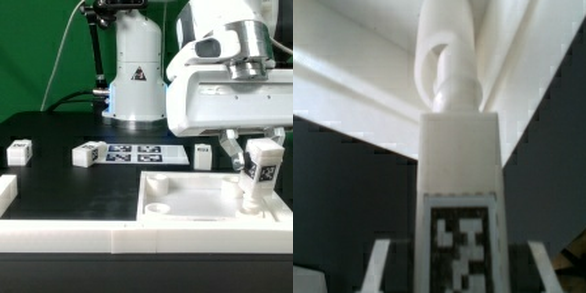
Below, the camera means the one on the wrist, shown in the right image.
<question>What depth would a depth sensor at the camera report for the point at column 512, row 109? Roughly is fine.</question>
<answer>roughly 13 centimeters</answer>
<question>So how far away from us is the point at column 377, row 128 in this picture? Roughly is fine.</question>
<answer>roughly 14 centimeters</answer>
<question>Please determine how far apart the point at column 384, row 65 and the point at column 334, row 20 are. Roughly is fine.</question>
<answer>roughly 3 centimeters</answer>
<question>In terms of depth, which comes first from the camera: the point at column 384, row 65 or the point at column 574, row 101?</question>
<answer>the point at column 384, row 65</answer>
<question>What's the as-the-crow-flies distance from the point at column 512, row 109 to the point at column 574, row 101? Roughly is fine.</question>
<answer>roughly 7 centimeters</answer>
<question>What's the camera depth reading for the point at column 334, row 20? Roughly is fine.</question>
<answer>roughly 13 centimeters</answer>
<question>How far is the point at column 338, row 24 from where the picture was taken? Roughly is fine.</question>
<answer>roughly 13 centimeters</answer>
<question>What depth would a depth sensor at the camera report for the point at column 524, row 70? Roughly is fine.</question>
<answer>roughly 12 centimeters</answer>
